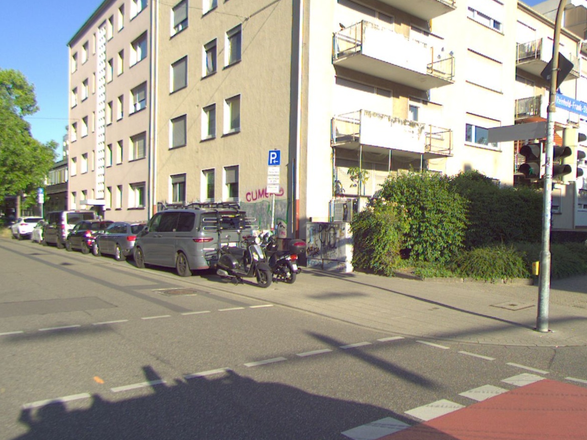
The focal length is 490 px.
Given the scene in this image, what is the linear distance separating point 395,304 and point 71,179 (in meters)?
39.1

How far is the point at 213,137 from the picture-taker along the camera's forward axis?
21866 millimetres

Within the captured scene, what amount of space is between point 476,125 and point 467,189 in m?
12.8

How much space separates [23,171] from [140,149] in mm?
18960

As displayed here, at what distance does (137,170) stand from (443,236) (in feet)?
68.1

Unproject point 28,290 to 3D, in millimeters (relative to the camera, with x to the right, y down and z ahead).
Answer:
(-5577, 1434, 10849)

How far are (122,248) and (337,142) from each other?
29.2ft

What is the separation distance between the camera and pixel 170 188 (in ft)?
84.7

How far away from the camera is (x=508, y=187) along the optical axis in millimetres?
16150

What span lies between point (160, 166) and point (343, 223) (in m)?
15.3

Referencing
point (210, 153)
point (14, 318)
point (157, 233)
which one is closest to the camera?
point (14, 318)

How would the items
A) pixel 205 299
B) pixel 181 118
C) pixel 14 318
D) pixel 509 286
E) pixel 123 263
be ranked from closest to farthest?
pixel 14 318, pixel 205 299, pixel 509 286, pixel 123 263, pixel 181 118

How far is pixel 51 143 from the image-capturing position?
146ft

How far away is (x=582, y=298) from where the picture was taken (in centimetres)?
969

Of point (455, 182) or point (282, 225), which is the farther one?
point (282, 225)

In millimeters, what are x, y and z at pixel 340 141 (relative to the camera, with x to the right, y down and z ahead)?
(1601, -2564, 16611)

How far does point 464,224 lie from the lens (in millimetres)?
14178

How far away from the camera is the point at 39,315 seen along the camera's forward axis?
8041 mm

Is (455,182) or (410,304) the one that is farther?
(455,182)

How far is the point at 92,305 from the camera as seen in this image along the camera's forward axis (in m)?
9.03

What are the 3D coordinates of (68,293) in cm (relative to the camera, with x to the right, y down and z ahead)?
(-453, 145, 1034)

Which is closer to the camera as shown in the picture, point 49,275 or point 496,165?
point 49,275

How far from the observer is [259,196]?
18771 millimetres
